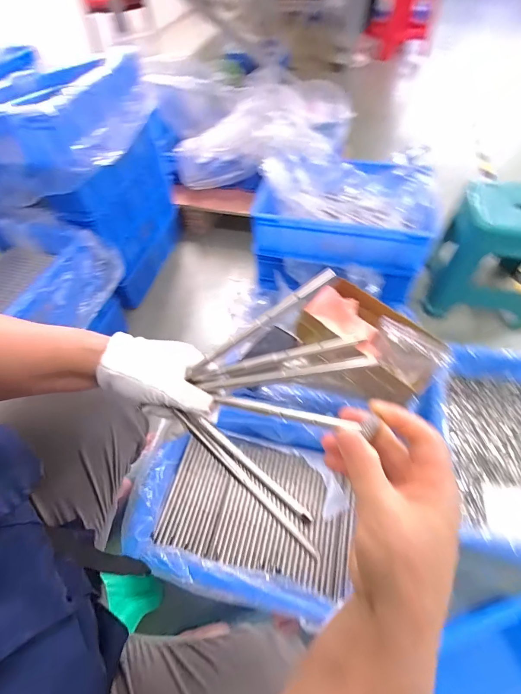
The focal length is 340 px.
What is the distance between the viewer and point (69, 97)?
630mm

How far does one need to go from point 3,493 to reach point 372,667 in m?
0.237

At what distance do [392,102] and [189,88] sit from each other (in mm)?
1706

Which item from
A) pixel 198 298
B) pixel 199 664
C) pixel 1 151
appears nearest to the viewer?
pixel 199 664

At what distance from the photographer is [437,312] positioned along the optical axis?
986 millimetres

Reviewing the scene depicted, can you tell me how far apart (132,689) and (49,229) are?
84.5 centimetres

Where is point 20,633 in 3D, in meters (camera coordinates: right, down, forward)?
(-0.136, 0.163, 0.191)

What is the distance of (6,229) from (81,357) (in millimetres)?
735

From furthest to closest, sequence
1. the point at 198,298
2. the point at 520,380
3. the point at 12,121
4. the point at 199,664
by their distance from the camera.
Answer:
the point at 198,298 → the point at 520,380 → the point at 12,121 → the point at 199,664

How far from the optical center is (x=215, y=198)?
118.6 centimetres

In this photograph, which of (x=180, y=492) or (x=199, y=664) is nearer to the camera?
(x=199, y=664)

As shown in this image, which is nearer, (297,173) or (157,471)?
(157,471)

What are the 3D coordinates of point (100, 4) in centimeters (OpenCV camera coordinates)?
(-75.2, -161.6, 158.9)

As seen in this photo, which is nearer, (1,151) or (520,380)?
(1,151)

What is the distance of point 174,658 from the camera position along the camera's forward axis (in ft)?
1.026

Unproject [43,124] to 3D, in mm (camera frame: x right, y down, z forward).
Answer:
(-394, -405, 613)

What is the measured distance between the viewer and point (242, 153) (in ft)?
3.590

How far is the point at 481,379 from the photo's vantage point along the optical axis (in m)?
0.805

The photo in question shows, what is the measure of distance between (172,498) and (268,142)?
1037mm

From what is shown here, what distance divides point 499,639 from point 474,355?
1.693 ft

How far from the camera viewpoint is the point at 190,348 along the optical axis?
0.325m

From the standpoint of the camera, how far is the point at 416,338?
2.114ft

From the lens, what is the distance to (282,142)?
1059 millimetres
